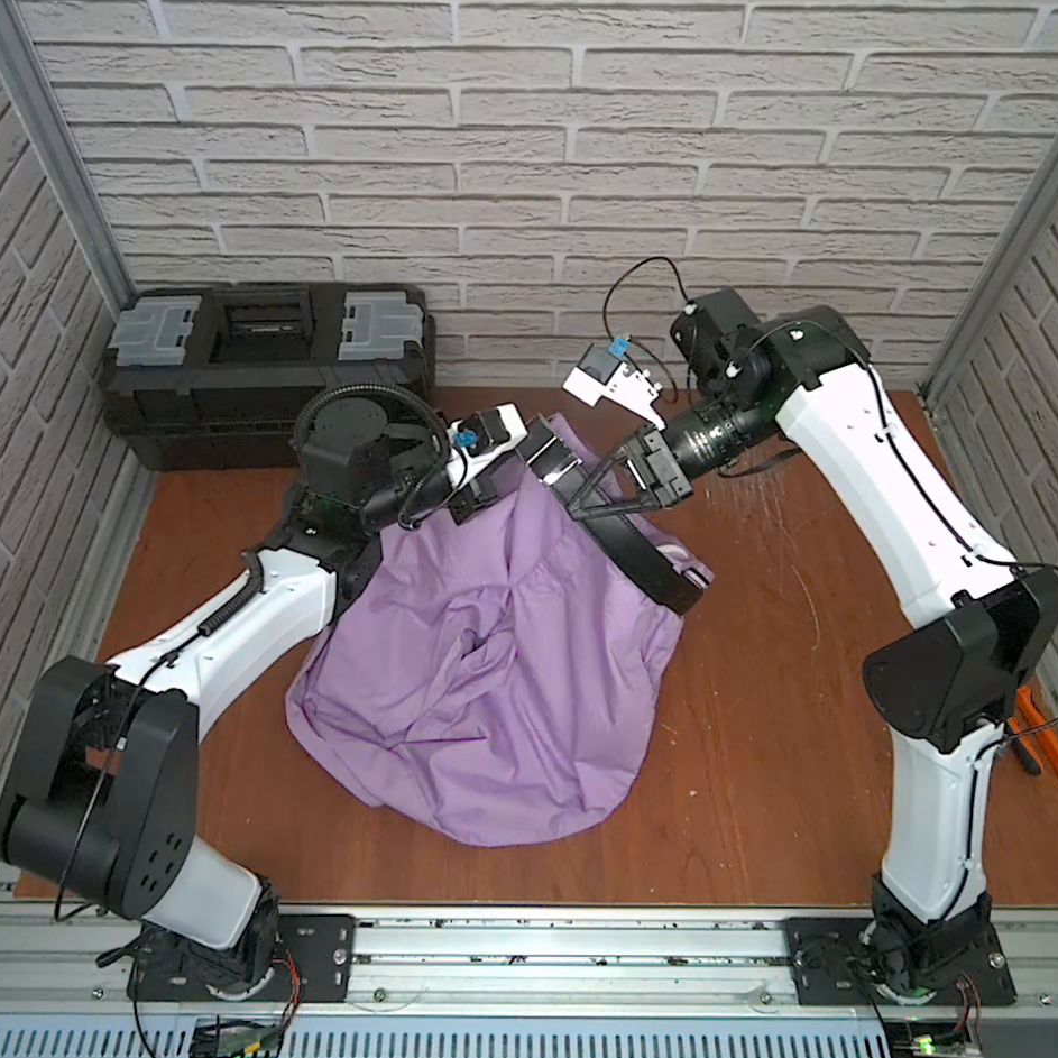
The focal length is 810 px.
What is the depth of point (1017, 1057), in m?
0.73
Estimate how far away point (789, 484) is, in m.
1.12
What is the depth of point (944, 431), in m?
1.25
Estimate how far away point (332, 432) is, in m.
0.64
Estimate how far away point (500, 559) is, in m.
0.84
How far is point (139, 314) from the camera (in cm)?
106.3
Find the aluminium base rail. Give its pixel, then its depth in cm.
(416, 993), 74.1 cm
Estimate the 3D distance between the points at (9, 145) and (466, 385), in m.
0.63
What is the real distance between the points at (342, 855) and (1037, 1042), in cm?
65.7
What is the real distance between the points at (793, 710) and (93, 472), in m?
0.94
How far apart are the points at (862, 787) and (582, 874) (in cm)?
31.4
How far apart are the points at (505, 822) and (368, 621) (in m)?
0.26
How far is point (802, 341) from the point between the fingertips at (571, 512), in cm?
23.8
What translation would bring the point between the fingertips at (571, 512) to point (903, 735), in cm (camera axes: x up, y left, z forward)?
-14.6, -21.9, -14.5
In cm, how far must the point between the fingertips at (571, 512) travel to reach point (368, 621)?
33.8
